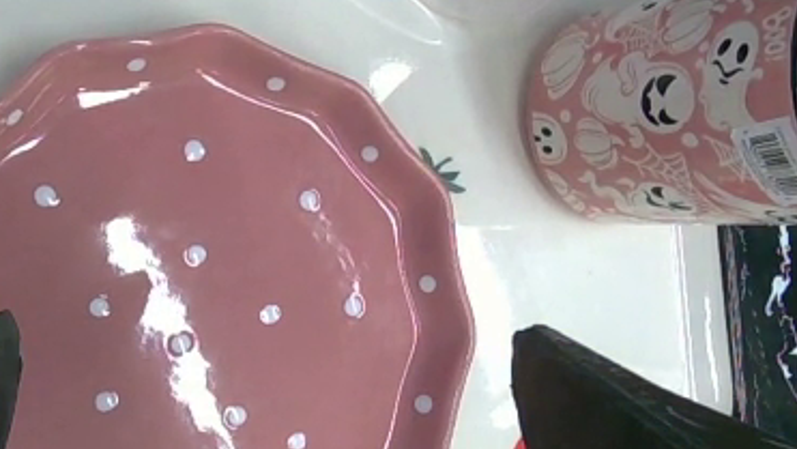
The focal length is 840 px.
**Question:** Would you agree or disagree that, from the camera's view, the pink cup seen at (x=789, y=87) is not on the gripper's left?
**Answer:** agree

**Question:** If the camera pans steadily, which direction, right or left, keeps the pink cup in view the longest?
**Answer:** right

